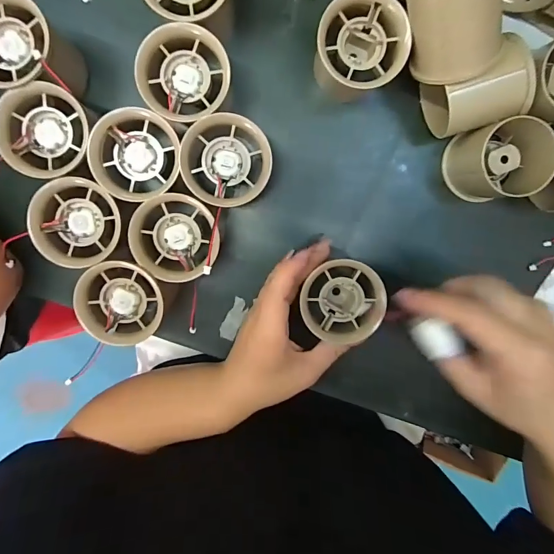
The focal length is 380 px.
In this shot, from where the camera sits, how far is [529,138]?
251 mm

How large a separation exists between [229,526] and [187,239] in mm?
271

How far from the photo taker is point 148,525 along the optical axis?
34.2 centimetres

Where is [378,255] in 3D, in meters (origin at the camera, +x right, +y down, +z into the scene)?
(0.084, -0.019, 0.310)

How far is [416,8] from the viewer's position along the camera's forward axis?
0.673 feet

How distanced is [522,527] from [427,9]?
0.348 meters

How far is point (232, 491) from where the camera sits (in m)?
0.371

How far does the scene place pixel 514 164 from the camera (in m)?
0.246

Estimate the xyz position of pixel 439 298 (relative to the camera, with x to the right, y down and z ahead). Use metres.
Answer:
(0.088, 0.011, 0.206)

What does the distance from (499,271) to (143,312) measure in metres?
0.266

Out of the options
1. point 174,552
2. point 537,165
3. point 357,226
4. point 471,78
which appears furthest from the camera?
point 174,552

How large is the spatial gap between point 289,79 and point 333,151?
0.210ft

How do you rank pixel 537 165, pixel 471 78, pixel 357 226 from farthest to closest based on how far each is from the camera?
pixel 357 226, pixel 537 165, pixel 471 78

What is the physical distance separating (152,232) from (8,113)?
11.1 centimetres

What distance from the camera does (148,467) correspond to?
1.166 ft

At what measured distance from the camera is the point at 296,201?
1.031 ft

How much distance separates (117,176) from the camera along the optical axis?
0.790 feet

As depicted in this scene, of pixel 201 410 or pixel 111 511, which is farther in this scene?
pixel 111 511

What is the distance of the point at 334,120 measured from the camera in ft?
0.958

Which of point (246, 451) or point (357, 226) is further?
point (246, 451)

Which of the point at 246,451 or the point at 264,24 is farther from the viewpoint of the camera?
the point at 246,451

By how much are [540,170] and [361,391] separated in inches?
8.15

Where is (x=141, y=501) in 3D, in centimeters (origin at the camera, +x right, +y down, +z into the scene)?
(-11.5, 19.0, 34.5)
